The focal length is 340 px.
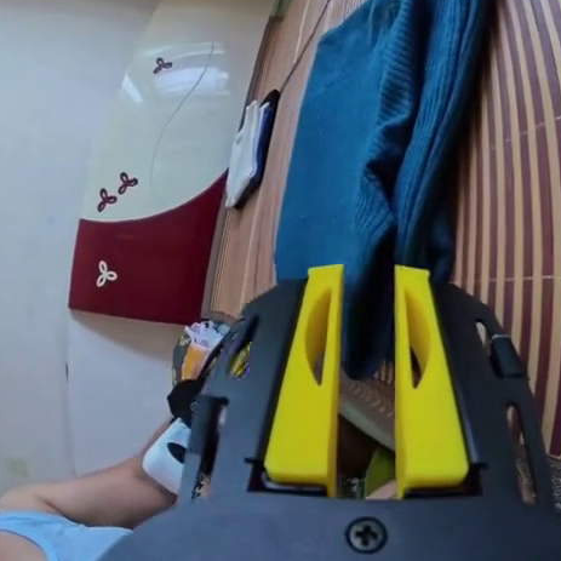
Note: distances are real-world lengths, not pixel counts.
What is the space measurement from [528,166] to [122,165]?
5.206 feet

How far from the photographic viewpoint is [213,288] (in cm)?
143.4

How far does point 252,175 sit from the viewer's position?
1.034 metres

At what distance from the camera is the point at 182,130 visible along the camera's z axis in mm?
1438

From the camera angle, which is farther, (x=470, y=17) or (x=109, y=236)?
(x=109, y=236)

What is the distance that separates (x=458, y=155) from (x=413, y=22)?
12.9 centimetres

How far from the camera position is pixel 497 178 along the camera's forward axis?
0.522ft

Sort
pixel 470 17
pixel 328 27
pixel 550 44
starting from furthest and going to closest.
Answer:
pixel 328 27 > pixel 470 17 > pixel 550 44

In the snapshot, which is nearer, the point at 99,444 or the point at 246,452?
the point at 246,452

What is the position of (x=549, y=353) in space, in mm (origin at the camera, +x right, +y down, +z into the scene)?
(118, 34, 117)

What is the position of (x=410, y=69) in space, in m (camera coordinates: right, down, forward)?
(0.092, -0.163, 0.217)

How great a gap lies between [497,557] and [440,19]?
313 mm

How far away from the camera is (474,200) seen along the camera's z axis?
17.8cm

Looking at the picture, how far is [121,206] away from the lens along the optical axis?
4.573ft

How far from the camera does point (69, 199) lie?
1.430 meters

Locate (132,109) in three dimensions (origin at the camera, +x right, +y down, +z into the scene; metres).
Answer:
(-0.727, -0.772, 1.431)

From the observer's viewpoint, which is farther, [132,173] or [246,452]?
[132,173]

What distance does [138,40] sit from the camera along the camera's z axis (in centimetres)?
147.1

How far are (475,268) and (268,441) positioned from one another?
16.1 centimetres

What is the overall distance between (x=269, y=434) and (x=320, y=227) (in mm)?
263

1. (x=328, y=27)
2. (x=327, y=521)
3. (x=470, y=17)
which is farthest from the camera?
(x=328, y=27)

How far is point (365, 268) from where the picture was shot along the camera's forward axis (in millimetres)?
211

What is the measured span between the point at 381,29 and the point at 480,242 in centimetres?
26.3
